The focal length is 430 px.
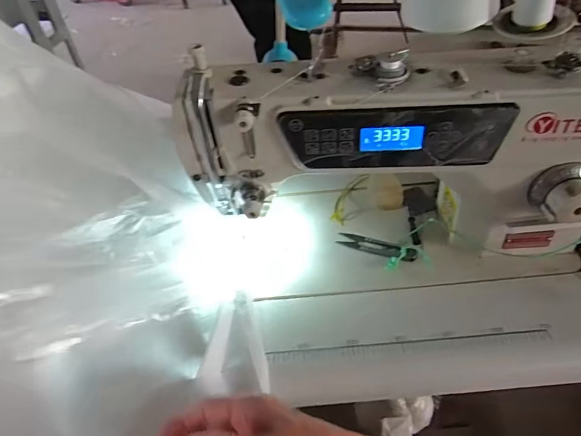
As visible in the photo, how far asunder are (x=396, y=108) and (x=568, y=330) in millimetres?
341

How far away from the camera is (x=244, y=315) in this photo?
0.453m

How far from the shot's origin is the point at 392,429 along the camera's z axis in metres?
0.537

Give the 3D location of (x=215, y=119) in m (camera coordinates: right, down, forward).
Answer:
(-0.065, -0.087, 0.387)

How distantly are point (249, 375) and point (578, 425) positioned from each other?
803 mm

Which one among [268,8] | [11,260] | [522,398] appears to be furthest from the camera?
[268,8]

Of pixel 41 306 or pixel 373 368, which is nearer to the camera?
pixel 41 306

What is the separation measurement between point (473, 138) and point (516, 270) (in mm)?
173

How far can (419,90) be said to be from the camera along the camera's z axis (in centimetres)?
36.7

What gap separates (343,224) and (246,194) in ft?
0.533

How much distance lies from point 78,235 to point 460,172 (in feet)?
1.227

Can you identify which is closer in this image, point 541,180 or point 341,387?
point 541,180

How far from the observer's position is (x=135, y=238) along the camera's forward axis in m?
0.472

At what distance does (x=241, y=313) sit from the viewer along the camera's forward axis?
455mm

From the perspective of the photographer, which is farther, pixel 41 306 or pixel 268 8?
pixel 268 8

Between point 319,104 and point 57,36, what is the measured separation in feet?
5.710

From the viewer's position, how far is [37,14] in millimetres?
1645

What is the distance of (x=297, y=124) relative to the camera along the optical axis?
37.8cm

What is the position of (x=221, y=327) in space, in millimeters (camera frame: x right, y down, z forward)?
(-68, 111, 447)

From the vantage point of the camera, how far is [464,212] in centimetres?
45.6

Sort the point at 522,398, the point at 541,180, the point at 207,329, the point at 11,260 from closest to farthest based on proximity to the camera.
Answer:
the point at 11,260 < the point at 541,180 < the point at 207,329 < the point at 522,398

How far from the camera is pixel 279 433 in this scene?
0.998ft

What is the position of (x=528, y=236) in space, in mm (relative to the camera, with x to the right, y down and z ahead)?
(264, 20, 461)
